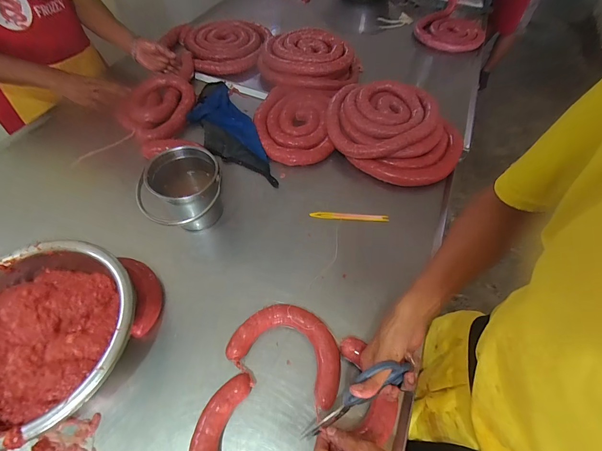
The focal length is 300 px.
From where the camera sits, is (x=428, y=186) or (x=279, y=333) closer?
(x=279, y=333)

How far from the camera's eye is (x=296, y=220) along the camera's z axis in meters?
0.71

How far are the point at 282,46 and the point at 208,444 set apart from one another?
3.323ft

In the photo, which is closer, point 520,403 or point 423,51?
point 520,403

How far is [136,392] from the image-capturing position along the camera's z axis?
0.49 metres

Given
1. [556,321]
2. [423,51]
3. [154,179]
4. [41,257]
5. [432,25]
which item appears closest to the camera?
[556,321]

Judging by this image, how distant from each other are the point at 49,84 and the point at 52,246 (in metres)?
0.49

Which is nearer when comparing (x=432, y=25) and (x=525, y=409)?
(x=525, y=409)

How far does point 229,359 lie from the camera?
506 millimetres

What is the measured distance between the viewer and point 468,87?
1.23m

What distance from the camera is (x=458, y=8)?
1.35 m

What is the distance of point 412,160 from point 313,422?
618 mm

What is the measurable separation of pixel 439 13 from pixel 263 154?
3.805 ft

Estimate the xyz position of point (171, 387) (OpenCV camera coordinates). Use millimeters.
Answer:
(-211, 263, 494)

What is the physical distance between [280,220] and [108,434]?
47.8cm

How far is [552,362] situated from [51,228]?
82.5cm

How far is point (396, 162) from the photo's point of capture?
767mm

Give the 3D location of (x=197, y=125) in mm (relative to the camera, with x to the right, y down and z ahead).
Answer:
(-282, -273, 825)

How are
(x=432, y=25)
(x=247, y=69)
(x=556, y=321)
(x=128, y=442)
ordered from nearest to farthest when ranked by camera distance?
1. (x=556, y=321)
2. (x=128, y=442)
3. (x=247, y=69)
4. (x=432, y=25)

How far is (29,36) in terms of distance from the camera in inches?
30.31

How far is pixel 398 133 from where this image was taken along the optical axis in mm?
760

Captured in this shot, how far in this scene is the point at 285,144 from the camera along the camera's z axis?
31.08 inches

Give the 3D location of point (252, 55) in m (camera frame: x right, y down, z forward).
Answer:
(-0.166, -0.587, 1.046)
